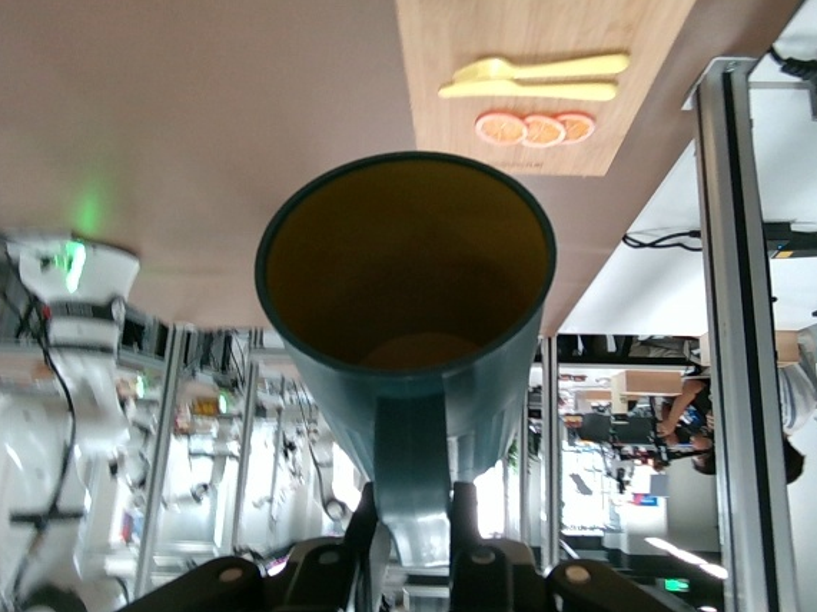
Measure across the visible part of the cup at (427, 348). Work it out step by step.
Physical size ≈ 7.0 cm
Endpoints: (319, 407), (553, 281)
Apparent size = √((553 - 319)² + (407 - 281)²) = 266 px
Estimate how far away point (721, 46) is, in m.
0.503
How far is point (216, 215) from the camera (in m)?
0.906
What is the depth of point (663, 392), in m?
2.462
